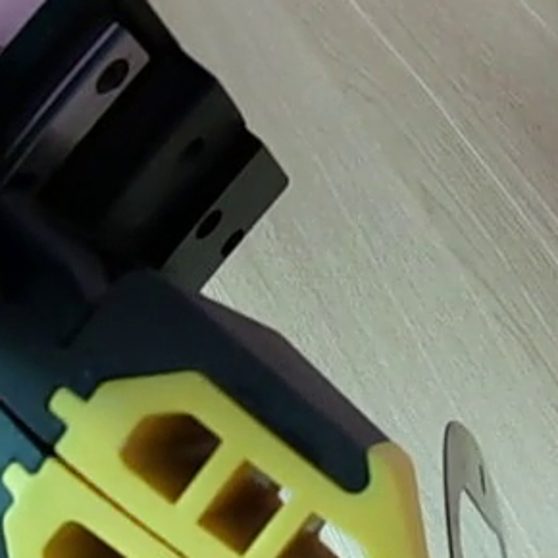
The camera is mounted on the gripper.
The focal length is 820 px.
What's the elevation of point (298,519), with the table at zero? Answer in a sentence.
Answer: Relative to the table, the height of point (298,519) is 29.9 cm.
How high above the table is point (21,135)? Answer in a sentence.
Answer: Relative to the table, the height of point (21,135) is 32.6 cm.
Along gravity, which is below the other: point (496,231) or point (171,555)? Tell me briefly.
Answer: Of point (496,231) and point (171,555), point (496,231) is lower.
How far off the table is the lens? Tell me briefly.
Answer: The lens's height over the table is 39.2 cm.
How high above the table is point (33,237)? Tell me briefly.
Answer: Measured up from the table, point (33,237) is at 32.2 cm.
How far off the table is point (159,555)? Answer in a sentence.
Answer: Relative to the table, the height of point (159,555) is 30.2 cm.
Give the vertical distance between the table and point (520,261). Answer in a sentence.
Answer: Relative to the table, the height of point (520,261) is 0.0 cm.
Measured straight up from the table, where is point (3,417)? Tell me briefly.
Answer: Point (3,417) is 31.4 cm above the table.
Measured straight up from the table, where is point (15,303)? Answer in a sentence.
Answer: Relative to the table, the height of point (15,303) is 32.1 cm.
